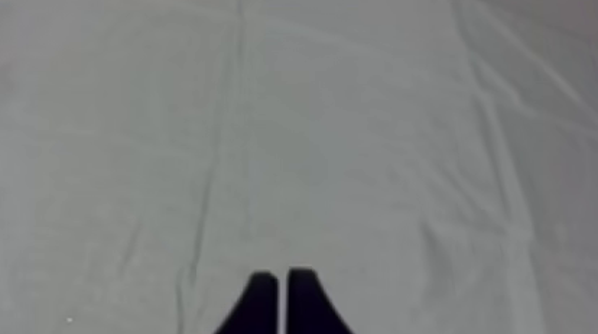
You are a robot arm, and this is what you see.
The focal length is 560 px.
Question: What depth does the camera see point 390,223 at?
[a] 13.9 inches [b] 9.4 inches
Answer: a

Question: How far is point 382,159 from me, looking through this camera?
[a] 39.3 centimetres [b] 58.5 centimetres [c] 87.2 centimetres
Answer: a

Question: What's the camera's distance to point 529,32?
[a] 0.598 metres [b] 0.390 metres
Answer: a

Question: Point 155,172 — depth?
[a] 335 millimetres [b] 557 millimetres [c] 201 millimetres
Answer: a

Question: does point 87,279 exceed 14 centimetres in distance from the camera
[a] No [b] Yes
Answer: b

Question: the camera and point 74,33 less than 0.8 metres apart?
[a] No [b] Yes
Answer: b

